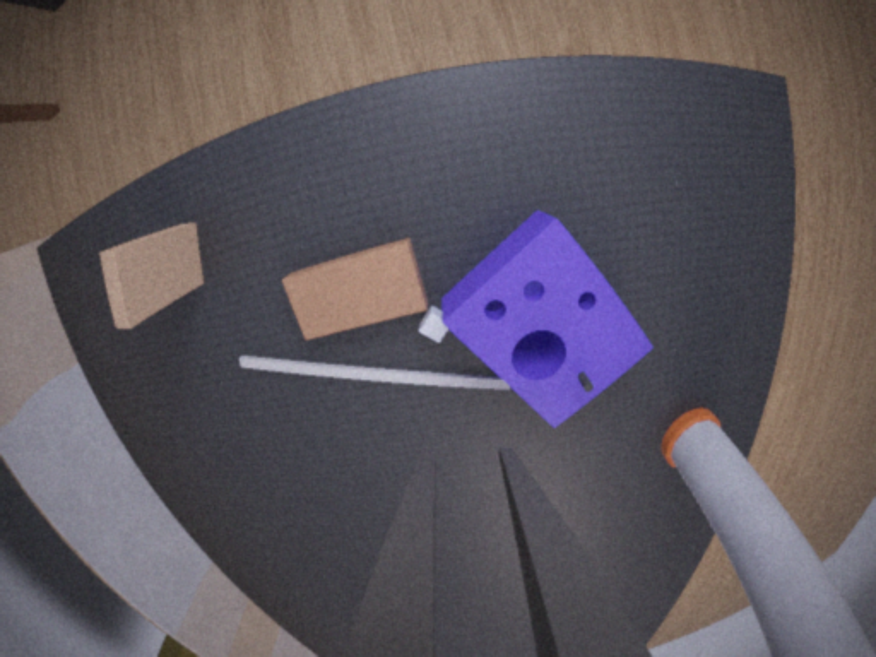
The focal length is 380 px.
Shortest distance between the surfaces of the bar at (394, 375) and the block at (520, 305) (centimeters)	1.0
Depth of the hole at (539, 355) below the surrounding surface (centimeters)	5.9
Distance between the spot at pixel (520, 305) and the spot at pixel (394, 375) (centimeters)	15.7
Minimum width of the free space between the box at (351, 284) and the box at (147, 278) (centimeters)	10.8
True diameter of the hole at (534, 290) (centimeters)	1.8
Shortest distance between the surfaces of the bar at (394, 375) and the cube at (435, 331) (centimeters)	4.5
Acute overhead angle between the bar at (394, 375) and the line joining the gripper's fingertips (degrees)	6
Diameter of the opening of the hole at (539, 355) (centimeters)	4.9
